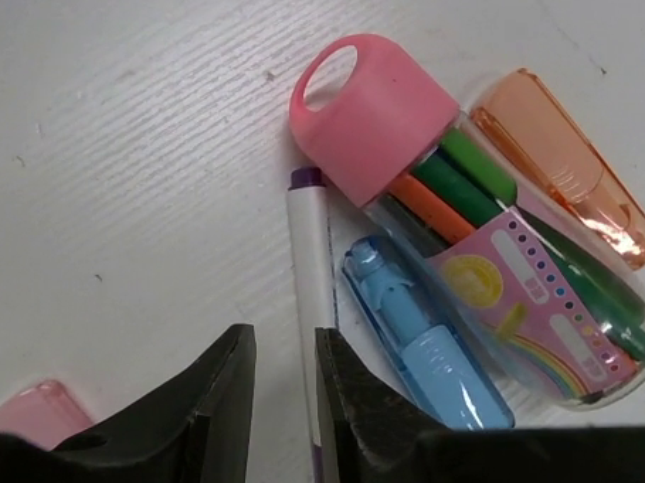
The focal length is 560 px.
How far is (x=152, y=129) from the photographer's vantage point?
179mm

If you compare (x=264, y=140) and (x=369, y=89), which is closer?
(x=369, y=89)

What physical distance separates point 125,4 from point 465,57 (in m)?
0.12

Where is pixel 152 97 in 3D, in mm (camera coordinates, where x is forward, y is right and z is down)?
(180, -55, -46)

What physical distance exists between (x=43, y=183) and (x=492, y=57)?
6.22 inches

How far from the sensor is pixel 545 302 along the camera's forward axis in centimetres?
15.6

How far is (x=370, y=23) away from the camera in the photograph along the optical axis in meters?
0.19

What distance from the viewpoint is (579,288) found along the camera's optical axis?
0.513 feet

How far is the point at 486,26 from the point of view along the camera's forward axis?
0.662 feet

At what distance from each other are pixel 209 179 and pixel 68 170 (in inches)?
1.73

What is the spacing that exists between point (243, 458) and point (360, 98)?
0.324 feet

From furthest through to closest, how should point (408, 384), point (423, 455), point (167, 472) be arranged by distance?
point (408, 384) → point (167, 472) → point (423, 455)

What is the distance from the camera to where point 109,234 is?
0.576 feet

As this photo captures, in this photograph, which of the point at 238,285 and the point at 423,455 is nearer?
the point at 423,455

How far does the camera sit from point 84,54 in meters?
0.18

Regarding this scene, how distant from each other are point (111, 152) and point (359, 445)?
14.1cm

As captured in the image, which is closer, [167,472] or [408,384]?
[167,472]

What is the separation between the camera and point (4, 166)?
0.17 m

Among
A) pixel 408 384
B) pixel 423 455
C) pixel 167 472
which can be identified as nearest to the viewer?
pixel 423 455

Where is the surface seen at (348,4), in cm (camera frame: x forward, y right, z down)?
(19.3, 0.8, -8.0)

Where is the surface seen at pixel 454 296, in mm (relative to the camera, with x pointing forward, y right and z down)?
(169, 40, 17)

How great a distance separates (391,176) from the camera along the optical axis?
0.513 feet

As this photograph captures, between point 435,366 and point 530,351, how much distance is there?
0.03 metres
